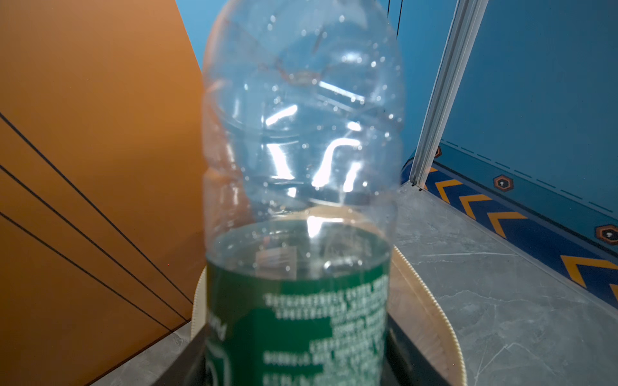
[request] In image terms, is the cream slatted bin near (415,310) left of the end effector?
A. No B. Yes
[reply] A
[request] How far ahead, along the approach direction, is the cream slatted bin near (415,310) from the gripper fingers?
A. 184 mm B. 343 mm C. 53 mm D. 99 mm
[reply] D
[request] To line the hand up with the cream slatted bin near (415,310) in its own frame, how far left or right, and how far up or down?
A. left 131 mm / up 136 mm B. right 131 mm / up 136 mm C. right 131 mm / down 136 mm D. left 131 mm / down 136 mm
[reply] C
